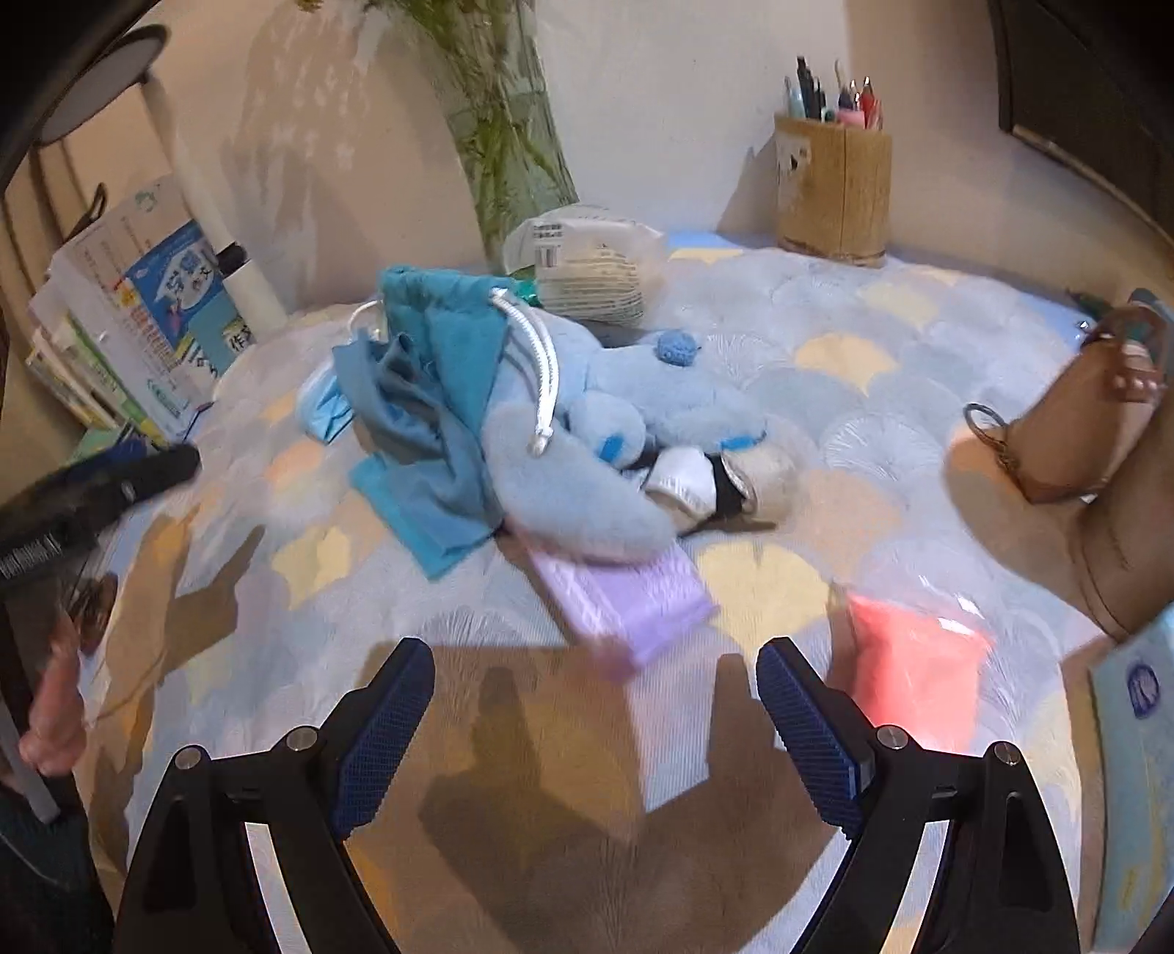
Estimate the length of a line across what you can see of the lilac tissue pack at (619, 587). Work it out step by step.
Real span ≈ 4.0 cm
Opposite edges: (565, 621), (682, 550)
Apparent span = sqrt((682 - 565)^2 + (621 - 550)^2) = 137 px
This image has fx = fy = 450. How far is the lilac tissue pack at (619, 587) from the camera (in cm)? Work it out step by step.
Depth = focal length * real span / apparent span = 450 * 4.0 / 137 = 13.1 cm
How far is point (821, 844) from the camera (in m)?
0.092
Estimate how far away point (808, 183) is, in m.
0.224
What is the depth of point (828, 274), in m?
0.244
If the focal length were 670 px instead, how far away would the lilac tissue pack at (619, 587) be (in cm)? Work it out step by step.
Depth = focal length * real span / apparent span = 670 * 4.0 / 137 = 19.6 cm
